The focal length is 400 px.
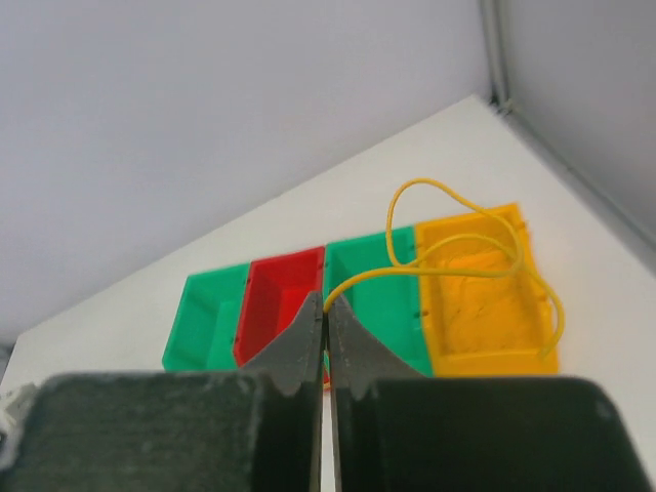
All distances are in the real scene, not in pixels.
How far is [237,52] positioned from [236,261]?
340 millimetres

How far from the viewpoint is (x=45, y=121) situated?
1.925 feet

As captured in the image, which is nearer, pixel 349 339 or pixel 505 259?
pixel 349 339

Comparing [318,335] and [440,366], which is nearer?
[318,335]

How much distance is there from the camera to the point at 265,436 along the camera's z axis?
37mm

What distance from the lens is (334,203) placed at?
0.69 meters

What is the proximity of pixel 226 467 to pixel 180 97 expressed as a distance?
0.66 meters

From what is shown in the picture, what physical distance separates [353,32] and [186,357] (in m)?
0.54

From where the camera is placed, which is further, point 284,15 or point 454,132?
point 454,132

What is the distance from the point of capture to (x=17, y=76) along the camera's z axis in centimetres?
53.9

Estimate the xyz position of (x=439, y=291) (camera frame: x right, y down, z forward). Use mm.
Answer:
(136, 50, 493)

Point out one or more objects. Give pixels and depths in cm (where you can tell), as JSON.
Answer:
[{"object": "yellow cable", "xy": [410, 271]}, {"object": "bins", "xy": [482, 318], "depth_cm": 46.3}]

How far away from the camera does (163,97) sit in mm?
598

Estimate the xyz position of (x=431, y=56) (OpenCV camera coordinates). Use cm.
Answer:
(16.3, -31.3, 63.9)

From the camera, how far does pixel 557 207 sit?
0.51 meters

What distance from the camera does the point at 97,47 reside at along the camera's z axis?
53.3cm

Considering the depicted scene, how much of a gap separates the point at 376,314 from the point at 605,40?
1.307 feet

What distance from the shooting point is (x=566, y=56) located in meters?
0.49
